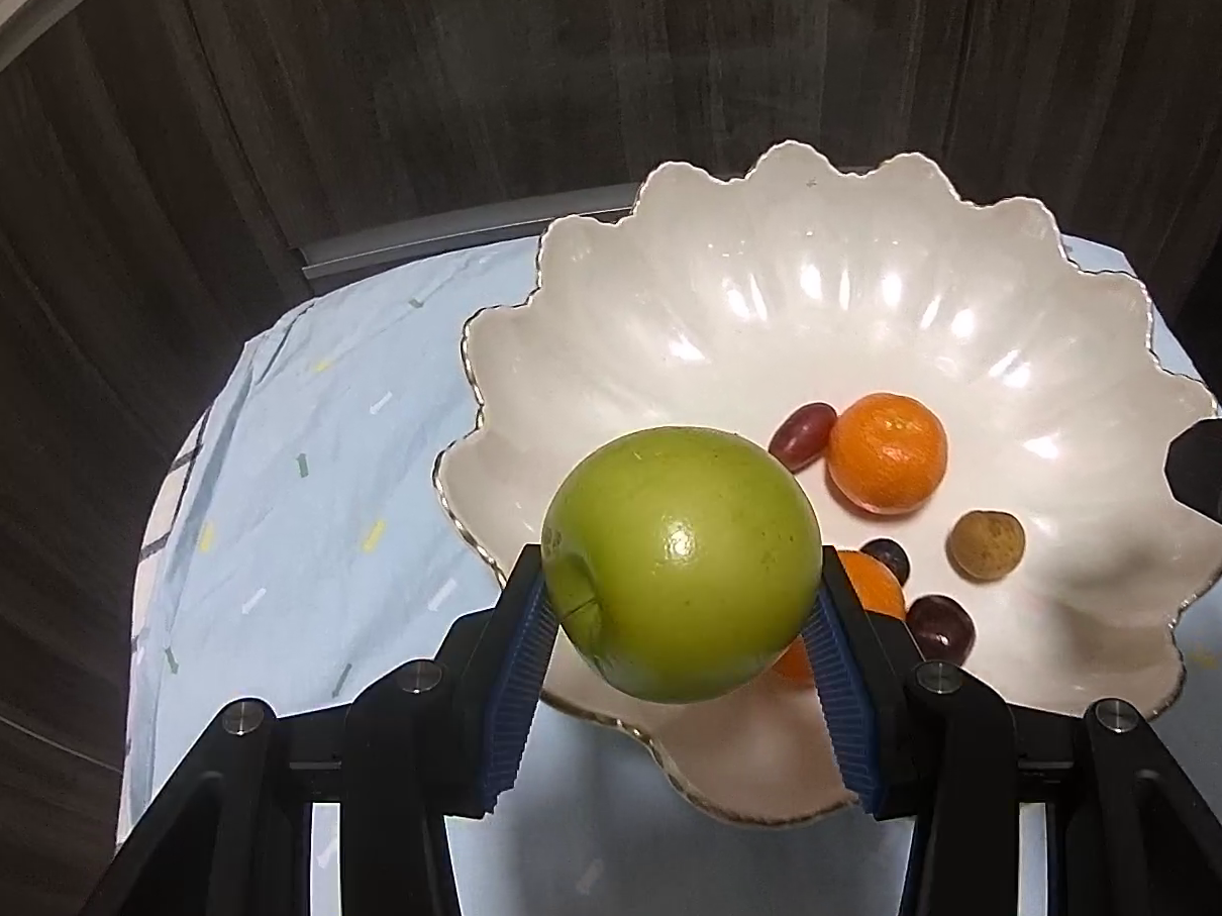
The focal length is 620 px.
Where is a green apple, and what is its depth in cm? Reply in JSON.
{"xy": [682, 538], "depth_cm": 8.7}
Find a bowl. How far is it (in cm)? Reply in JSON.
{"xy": [788, 283], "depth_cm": 29.4}
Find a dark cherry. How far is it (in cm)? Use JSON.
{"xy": [945, 634], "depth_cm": 17.6}
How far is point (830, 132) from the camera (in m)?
0.466
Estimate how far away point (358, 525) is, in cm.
24.0
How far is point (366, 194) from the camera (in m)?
0.452
